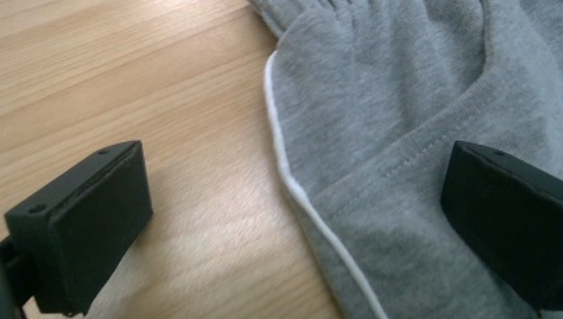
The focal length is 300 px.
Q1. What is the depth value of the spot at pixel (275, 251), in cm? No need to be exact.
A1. 9 centimeters.

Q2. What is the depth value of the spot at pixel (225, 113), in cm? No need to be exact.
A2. 11 centimeters.

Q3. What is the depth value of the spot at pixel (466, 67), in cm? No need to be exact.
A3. 10 centimeters.

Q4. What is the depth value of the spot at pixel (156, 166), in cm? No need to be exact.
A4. 10 centimeters.

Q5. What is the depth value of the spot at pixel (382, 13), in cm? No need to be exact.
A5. 11 centimeters.

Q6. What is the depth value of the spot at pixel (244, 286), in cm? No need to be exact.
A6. 9 centimeters.

